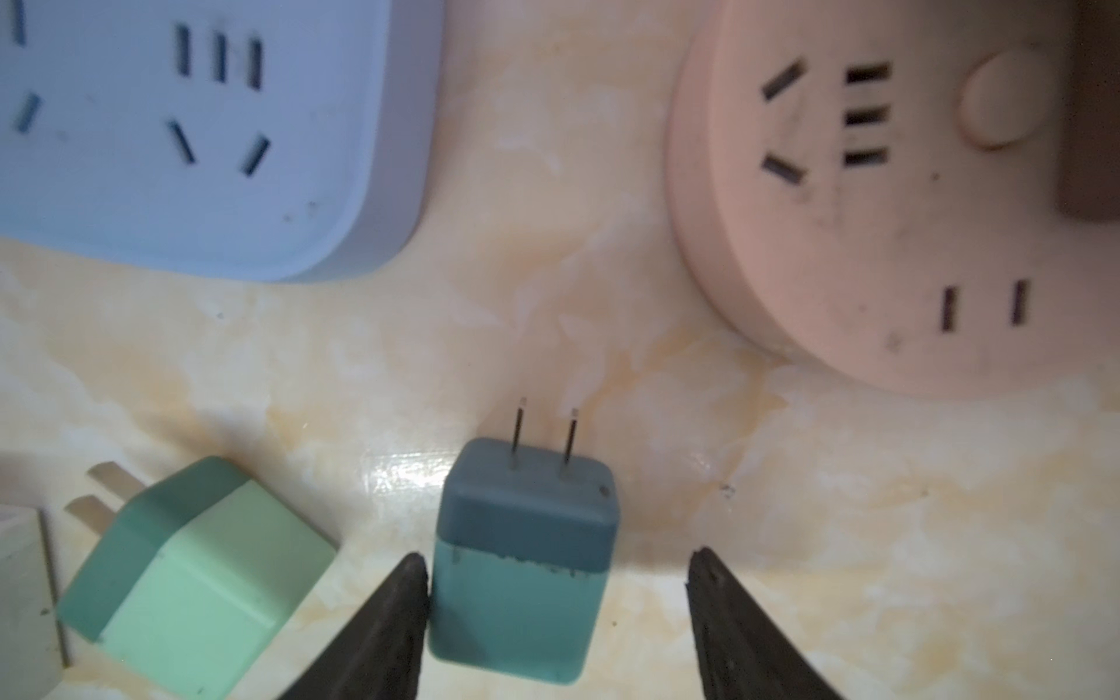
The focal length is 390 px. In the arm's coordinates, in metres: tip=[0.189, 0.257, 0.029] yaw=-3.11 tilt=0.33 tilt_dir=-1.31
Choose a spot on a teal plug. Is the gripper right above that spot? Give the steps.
Teal plug: pixel (521, 582)
Spot straight below the gripper: (552, 575)
Offset right in the image ≈ -0.006 m
Offset up in the image ≈ 0.003 m
Image right, in the arm's axes = (cos(yaw), sin(yaw)) = (cos(-3.11), sin(-3.11)) = (-1.000, -0.032)
Image up, in the arm's axes = (-sin(yaw), cos(yaw)) = (0.032, -1.000)
Move = offset right × image right + offset up × image up = -0.006 × (-1.000, -0.032) + 0.003 × (0.032, -1.000) = (0.006, -0.003) m
Target = tip + move = (0.189, 0.257) + (0.006, -0.003) = (0.195, 0.254) m
Length of the move = √(0.006² + (-0.003)²) = 0.007 m
Lined up (within 0.02 m)? 0.007 < 0.02, so yes
